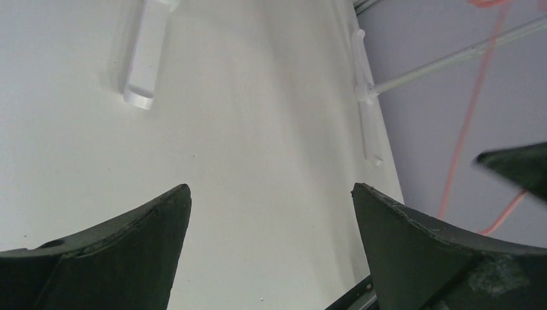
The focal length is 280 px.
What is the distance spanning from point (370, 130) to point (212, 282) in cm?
50.1

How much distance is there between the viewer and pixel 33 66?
277mm

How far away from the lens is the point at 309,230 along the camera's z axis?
1.594 feet

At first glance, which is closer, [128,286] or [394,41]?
[128,286]

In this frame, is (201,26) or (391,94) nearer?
(201,26)

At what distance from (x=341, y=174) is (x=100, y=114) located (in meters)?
0.44

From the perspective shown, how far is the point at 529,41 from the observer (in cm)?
57.8

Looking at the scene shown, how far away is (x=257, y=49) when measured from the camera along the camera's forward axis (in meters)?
0.49

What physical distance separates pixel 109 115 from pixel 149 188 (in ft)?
0.31

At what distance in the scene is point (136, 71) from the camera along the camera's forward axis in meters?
0.33

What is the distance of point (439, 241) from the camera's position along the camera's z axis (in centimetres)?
7.3

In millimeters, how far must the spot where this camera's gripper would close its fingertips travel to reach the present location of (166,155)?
240

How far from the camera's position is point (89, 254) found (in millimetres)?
67

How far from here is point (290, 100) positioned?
52.4 centimetres

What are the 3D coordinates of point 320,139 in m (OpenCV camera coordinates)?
(0.092, -0.034, 0.559)

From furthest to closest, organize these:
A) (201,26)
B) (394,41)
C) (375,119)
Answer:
(394,41)
(375,119)
(201,26)

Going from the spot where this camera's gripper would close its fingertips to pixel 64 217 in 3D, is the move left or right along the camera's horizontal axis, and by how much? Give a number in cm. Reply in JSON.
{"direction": "left", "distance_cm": 20.4}

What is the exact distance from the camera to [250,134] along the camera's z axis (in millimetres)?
444

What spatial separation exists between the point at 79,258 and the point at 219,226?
0.32 meters

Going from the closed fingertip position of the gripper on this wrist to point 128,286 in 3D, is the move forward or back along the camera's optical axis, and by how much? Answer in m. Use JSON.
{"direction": "back", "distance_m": 0.065}

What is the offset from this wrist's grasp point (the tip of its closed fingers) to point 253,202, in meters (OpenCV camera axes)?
(-0.031, 0.052, 0.271)

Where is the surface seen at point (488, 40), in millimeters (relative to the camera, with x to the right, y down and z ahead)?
(395, -214, 507)

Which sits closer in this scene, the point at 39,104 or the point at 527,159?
the point at 527,159

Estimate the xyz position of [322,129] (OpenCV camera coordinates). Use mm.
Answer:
(97, -55, 569)

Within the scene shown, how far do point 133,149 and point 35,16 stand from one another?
166 millimetres

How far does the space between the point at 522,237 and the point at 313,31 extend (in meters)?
0.66

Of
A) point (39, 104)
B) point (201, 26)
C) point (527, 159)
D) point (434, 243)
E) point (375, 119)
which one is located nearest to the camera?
point (434, 243)
